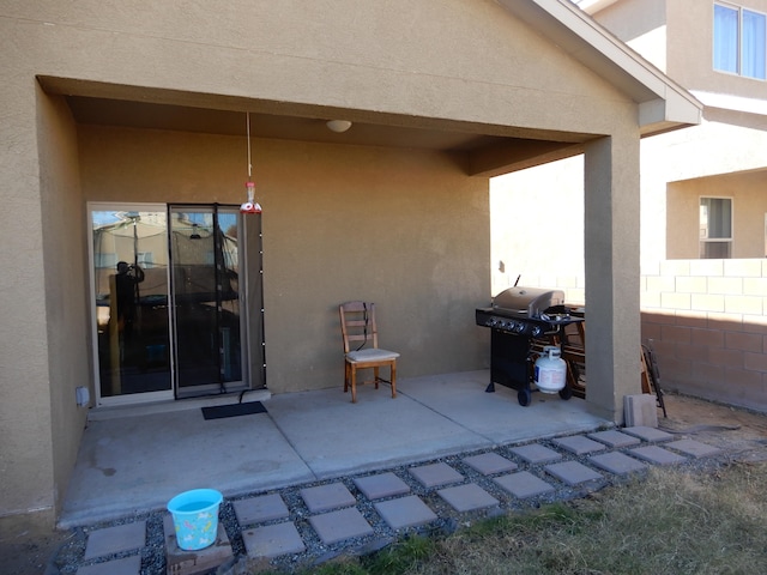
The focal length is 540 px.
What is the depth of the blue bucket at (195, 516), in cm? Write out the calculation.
Edges: (194, 489), (194, 551)
Actual size ≈ 31.0 cm
Size in the image = 551 − 489 = 62 px
Depth = focal length × actual size ÷ size in the image = 540 × 31.0 ÷ 62 = 270.0 cm
